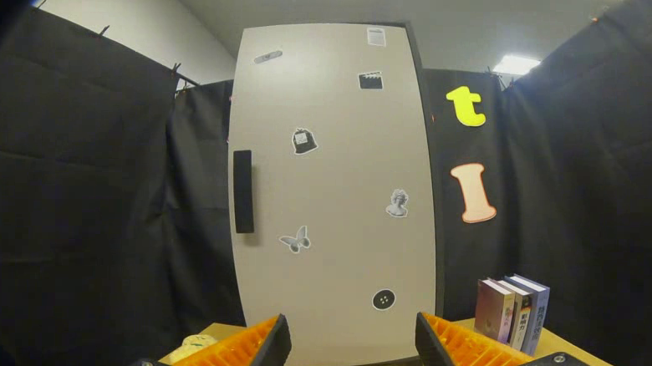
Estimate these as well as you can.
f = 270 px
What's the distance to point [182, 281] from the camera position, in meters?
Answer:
0.967 m
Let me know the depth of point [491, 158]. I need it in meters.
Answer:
1.023 m
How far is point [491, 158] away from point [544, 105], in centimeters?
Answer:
36.7 cm
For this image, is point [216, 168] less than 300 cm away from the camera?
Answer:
Yes
